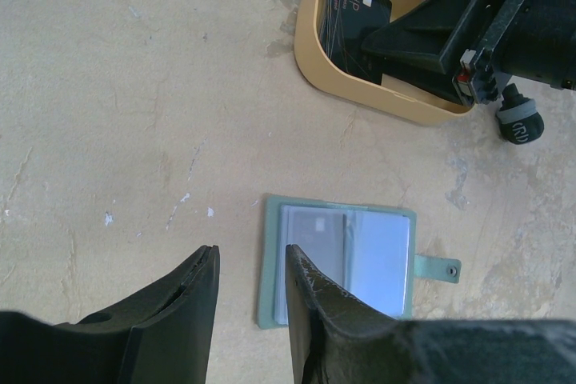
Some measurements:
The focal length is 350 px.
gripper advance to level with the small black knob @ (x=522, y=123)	0.231 meters
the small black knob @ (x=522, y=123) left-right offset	right by 0.288 meters
